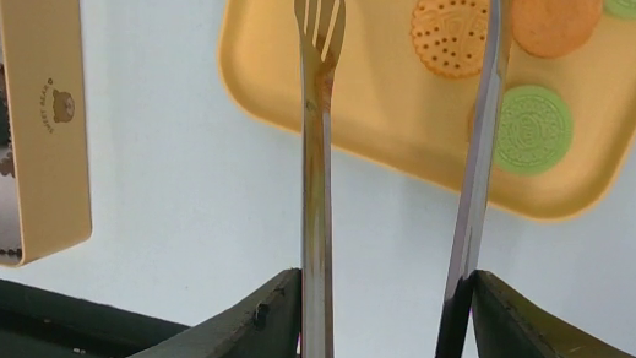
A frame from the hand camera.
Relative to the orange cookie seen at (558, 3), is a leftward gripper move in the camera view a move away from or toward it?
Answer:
Away from
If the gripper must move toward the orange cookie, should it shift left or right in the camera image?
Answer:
Right
